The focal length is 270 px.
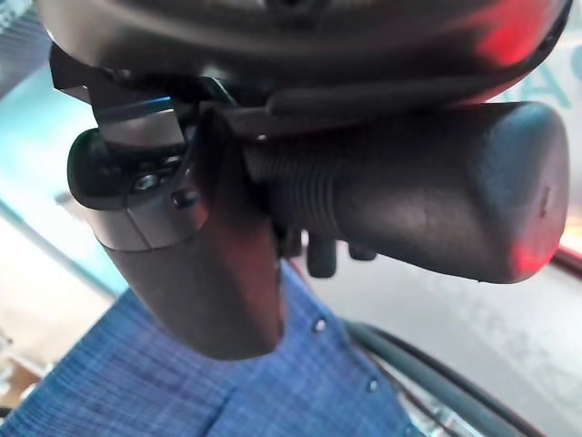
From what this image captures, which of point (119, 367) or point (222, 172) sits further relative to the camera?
point (119, 367)

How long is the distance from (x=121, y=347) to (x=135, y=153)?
0.092 meters

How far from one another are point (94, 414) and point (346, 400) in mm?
154

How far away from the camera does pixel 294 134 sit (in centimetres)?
6.6

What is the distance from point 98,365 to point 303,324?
0.107m

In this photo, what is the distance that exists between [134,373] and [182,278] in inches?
3.37

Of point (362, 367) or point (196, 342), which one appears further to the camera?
point (362, 367)

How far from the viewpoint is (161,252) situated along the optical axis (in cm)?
5.7

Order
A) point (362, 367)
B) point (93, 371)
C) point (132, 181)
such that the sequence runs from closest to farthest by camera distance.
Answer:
point (132, 181) < point (93, 371) < point (362, 367)

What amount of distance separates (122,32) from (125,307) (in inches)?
4.04

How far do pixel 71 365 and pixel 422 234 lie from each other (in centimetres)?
13.0

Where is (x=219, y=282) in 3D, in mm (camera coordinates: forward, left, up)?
(63, 16, -13)

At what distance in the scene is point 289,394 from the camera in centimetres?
17.1

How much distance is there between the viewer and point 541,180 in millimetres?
50

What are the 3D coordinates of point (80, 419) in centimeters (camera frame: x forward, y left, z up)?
(10.6, 8.1, -7.5)

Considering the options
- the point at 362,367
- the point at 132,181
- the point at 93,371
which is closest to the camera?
the point at 132,181

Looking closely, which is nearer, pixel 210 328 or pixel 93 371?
pixel 210 328

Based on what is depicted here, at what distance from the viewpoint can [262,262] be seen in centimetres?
7.2

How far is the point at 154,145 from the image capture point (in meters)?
0.058

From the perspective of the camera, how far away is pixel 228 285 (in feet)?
0.212

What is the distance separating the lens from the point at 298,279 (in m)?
0.176

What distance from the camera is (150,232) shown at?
0.178ft

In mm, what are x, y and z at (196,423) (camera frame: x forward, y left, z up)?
(135, 45, -96)
